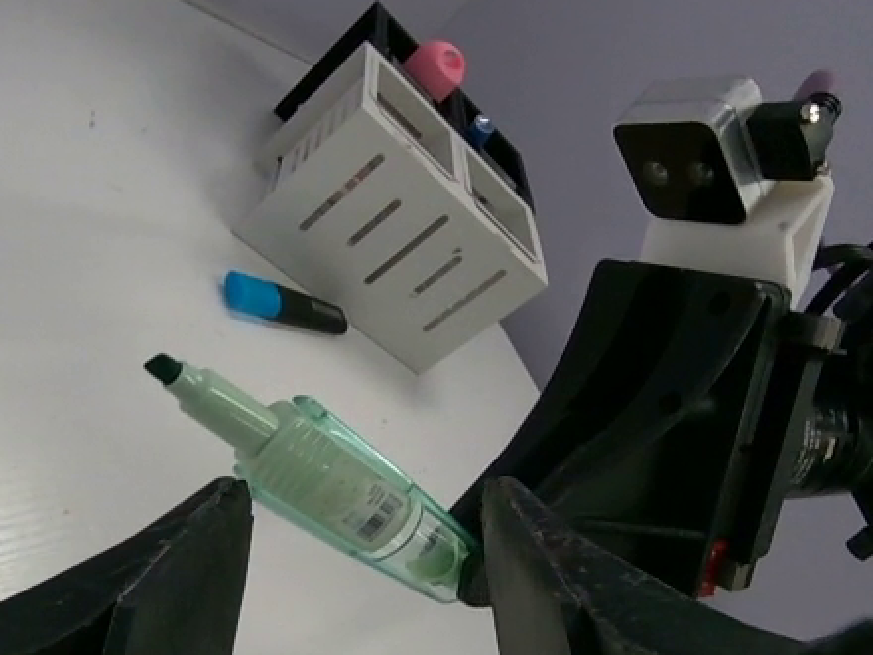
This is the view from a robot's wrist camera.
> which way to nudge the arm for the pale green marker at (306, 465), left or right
Left.
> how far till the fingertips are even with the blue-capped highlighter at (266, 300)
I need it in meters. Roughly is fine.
0.28 meters.
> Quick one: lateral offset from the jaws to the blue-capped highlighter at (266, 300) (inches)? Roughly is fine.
3 inches left.
